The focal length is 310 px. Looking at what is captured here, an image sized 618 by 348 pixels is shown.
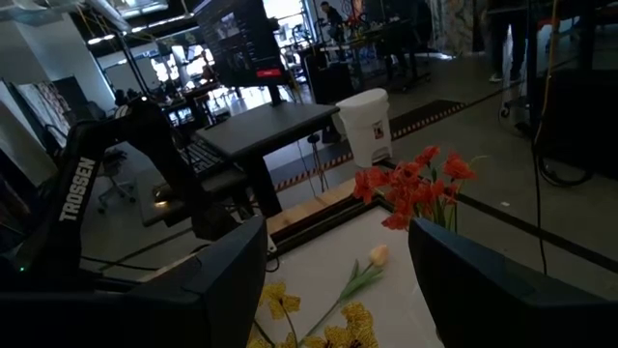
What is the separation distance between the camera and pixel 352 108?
256.4cm

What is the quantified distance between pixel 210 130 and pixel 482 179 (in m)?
1.862

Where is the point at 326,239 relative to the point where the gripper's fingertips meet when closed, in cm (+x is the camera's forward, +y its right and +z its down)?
(62.4, 2.5, 13.3)

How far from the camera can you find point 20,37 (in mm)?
4114

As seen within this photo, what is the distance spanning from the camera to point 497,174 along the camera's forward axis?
7.257 feet

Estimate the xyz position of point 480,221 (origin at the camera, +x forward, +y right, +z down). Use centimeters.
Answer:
(185.8, 100.4, 28.3)

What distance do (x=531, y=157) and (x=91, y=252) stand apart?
12.111 ft

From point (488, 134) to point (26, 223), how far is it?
4.558m

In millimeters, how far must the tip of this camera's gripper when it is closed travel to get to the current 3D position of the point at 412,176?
257

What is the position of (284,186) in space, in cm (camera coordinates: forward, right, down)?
(282.4, -24.3, 10.6)

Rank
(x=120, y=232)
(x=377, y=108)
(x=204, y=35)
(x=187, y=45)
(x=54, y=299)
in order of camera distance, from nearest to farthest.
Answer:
(x=54, y=299)
(x=204, y=35)
(x=377, y=108)
(x=120, y=232)
(x=187, y=45)

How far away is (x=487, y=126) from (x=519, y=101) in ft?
1.476

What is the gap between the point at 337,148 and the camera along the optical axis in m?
3.302

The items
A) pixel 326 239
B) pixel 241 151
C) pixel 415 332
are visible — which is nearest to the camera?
pixel 415 332

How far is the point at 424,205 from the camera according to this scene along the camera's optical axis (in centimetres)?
32.9

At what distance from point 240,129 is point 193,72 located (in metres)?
2.861

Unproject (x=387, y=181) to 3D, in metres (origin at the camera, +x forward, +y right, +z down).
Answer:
(0.335, 0.081, 0.008)

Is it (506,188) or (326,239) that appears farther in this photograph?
(506,188)

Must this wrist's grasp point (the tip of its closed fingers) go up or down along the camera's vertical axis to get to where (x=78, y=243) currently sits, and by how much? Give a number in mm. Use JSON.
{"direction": "down", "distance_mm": 79}

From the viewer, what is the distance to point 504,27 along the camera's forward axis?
3490 mm

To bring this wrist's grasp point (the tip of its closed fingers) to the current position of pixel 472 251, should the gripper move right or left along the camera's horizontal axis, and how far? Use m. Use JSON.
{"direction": "right", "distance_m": 0.030}

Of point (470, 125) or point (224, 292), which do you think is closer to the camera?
point (224, 292)

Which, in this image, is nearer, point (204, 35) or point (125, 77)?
point (204, 35)

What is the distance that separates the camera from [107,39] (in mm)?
4409

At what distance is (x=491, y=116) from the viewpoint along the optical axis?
9.929 ft

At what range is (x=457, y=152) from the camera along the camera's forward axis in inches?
103.41

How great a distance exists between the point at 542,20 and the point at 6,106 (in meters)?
5.242
